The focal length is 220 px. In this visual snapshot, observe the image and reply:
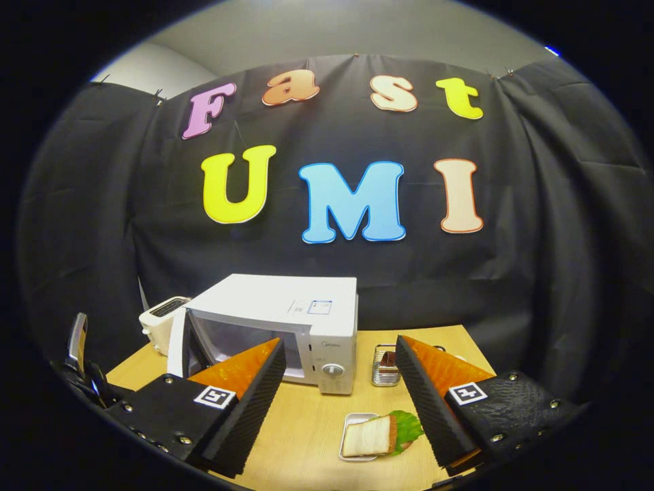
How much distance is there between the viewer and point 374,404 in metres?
0.368

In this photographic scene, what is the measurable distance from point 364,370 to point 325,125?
2.908 ft

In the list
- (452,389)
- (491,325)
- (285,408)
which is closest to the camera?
(452,389)

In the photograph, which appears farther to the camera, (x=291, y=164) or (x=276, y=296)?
(x=291, y=164)

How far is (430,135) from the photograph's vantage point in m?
0.623

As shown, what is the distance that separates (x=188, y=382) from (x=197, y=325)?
1.553 ft

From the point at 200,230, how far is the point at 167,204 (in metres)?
0.236

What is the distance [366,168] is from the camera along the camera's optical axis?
2.203ft

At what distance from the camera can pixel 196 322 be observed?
0.435 meters

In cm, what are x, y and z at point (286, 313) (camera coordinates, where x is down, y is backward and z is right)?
(15.9, -43.1, -8.5)

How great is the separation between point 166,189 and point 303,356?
2.963ft

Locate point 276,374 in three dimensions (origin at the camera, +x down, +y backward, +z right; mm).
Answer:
(91, -112, -33)

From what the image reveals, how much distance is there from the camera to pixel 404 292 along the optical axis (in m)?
0.701

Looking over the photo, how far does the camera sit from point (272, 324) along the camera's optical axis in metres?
0.400

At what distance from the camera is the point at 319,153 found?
682 millimetres

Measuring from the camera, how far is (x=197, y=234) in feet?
2.483

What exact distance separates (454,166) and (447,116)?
0.243 m

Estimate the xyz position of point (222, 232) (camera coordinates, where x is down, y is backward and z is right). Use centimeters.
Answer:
(-5.5, -75.3, -39.2)

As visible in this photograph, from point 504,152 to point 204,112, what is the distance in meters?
1.258

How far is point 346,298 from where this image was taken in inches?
19.82

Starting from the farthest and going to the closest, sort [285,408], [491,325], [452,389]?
1. [491,325]
2. [285,408]
3. [452,389]

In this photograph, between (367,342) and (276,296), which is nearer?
(276,296)
